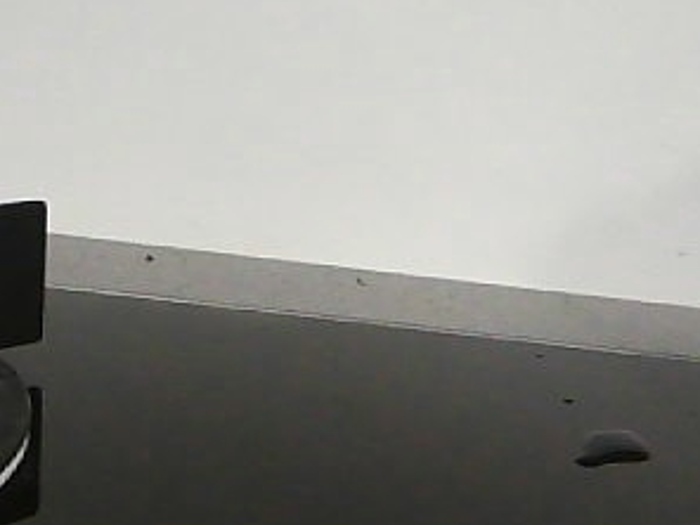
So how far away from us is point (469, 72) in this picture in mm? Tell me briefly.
Depth: 549 millimeters.

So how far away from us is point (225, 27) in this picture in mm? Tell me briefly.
Depth: 544 millimeters.

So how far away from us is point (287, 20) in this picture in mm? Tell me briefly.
Depth: 543 millimeters.

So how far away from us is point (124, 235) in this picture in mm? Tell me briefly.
Depth: 577 millimeters.

